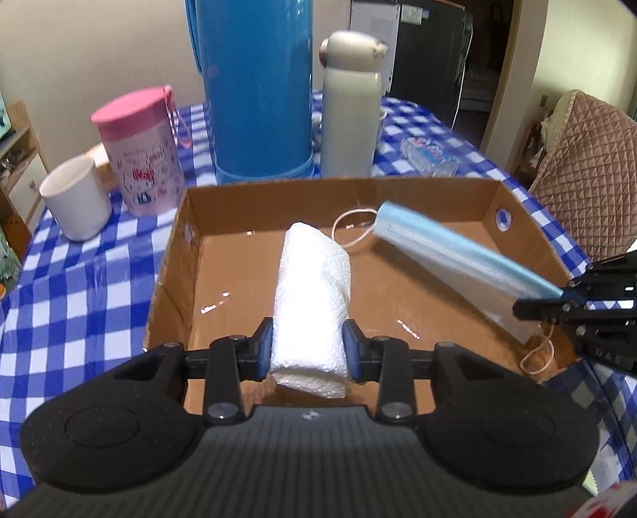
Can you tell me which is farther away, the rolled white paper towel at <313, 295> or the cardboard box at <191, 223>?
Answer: The cardboard box
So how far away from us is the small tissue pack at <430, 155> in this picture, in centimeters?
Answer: 38 cm
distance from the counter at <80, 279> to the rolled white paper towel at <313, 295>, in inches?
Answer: 10 in
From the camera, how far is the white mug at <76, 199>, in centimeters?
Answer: 26 cm
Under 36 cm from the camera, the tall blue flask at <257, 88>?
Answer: Yes
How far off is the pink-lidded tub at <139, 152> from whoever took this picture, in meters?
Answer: 0.27 m
